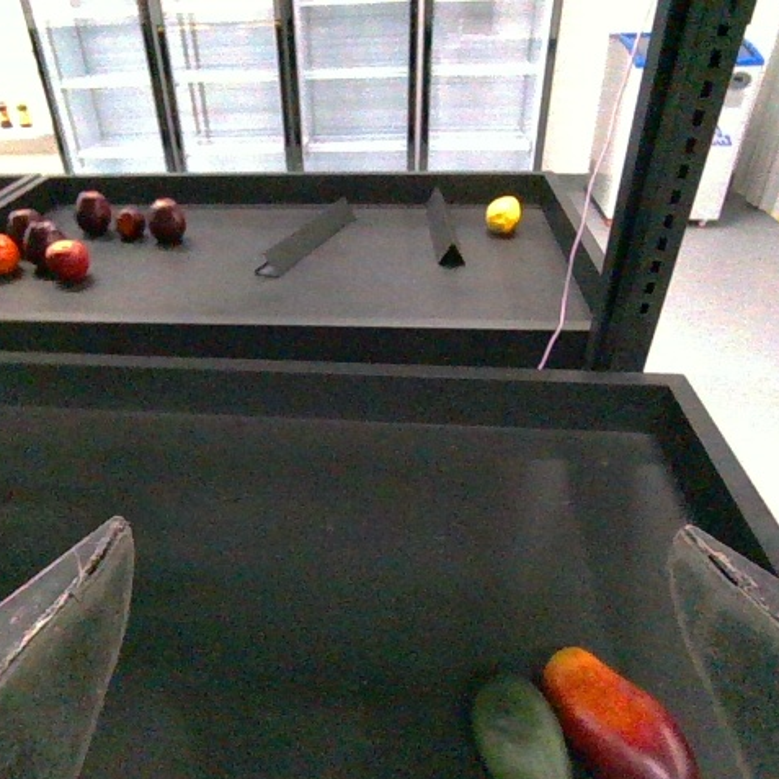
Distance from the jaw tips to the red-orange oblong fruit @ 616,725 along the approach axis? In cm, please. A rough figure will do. about 20 cm
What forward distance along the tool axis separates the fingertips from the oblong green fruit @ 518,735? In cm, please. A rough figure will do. about 19 cm
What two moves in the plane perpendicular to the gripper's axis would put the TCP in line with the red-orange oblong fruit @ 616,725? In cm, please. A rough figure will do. 18 cm right, 35 cm down
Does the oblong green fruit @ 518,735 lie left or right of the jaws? right
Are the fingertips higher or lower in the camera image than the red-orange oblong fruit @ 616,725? higher
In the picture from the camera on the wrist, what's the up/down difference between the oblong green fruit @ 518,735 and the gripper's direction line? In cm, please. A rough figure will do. 35 cm down
